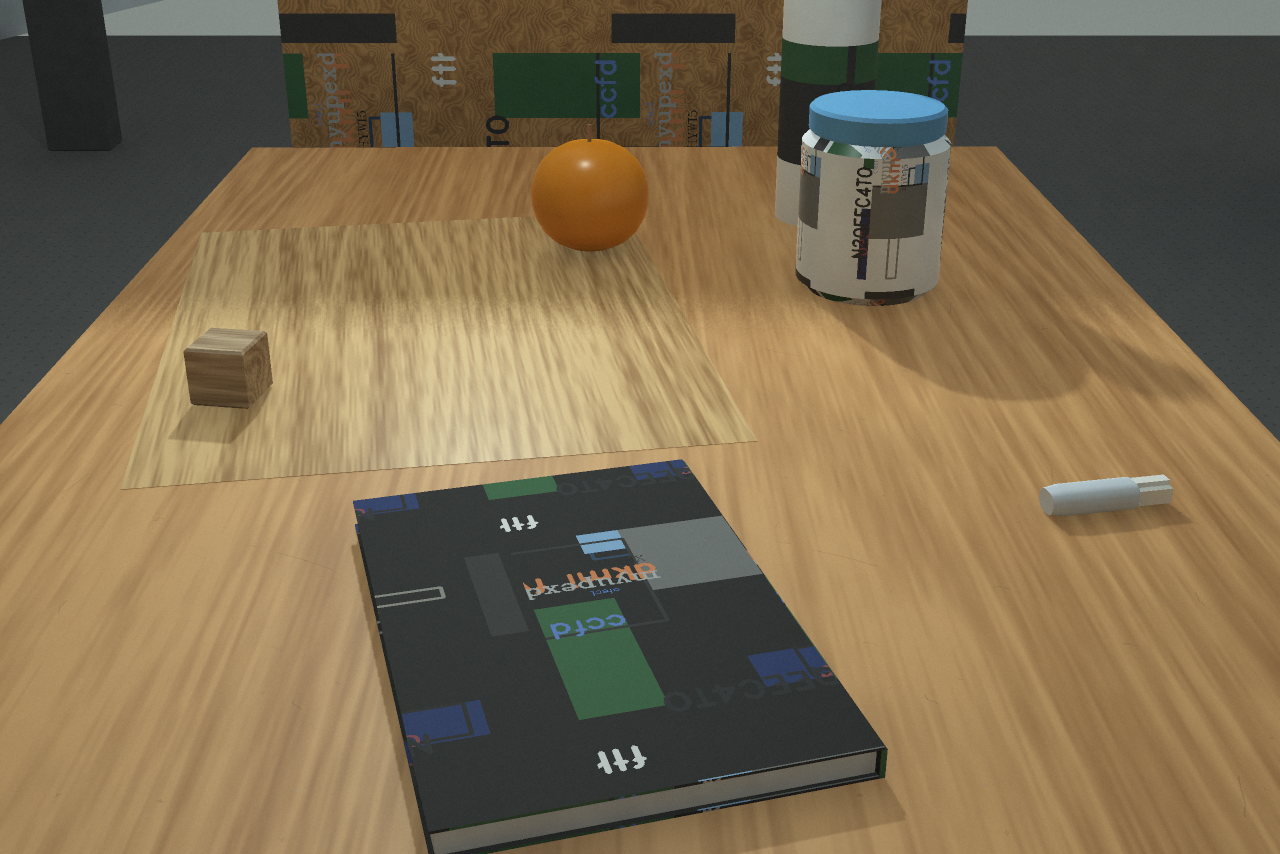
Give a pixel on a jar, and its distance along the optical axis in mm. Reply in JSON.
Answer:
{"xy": [872, 196], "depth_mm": 768}

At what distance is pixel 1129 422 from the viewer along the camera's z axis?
2.173 ft

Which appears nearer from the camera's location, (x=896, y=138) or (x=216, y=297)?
(x=896, y=138)

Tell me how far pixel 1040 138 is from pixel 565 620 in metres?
3.603

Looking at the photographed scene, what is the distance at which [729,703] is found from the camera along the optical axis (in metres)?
0.447

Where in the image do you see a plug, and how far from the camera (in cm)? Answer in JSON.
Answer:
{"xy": [1105, 495], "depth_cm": 57.8}

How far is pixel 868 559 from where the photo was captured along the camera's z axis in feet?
1.804

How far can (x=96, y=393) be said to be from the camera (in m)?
0.689

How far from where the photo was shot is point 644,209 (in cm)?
86.9

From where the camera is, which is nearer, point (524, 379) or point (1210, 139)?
point (524, 379)

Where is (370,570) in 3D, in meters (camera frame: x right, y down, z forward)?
(-0.097, 0.051, 0.519)

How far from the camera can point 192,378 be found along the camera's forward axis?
2.196 feet

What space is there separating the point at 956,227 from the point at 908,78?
0.401 m

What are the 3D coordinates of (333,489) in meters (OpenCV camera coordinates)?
(-0.127, 0.026, 0.601)

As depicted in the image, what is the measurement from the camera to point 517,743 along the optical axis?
429 mm

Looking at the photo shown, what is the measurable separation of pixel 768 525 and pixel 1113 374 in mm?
239

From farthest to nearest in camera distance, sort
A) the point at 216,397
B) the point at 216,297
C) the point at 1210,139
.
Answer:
1. the point at 1210,139
2. the point at 216,297
3. the point at 216,397

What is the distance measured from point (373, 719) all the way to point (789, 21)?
0.578 meters

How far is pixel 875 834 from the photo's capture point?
411mm
